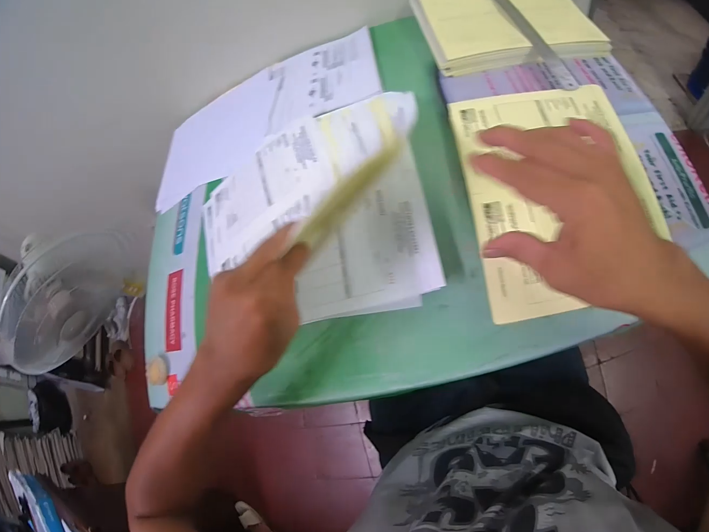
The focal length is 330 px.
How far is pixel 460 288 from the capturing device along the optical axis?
0.325 metres

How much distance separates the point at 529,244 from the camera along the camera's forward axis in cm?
18.8

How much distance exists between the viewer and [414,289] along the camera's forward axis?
32.1 centimetres

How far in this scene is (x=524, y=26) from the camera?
0.358 metres

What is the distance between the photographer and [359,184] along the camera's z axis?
216 mm

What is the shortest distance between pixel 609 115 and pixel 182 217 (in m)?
0.664

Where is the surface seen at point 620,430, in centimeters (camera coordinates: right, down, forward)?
(37.1, 25.5, 32.1)

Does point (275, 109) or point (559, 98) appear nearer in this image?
point (559, 98)

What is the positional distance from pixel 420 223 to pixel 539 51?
0.332 m

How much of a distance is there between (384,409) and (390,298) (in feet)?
0.883

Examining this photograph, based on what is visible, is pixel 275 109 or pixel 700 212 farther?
pixel 275 109

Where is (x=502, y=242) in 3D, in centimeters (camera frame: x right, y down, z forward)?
(9.7, -1.5, 20.2)

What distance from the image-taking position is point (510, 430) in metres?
0.313

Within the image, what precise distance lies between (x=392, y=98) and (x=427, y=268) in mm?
229

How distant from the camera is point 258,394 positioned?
0.368m

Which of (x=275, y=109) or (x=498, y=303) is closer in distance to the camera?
(x=498, y=303)

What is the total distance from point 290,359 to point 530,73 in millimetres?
508

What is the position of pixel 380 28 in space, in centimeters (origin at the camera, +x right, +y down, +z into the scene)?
(2.5, -44.5, 50.7)

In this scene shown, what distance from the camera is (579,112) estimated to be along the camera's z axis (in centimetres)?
30.7

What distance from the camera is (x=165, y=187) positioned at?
576mm

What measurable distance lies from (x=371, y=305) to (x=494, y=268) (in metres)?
0.129
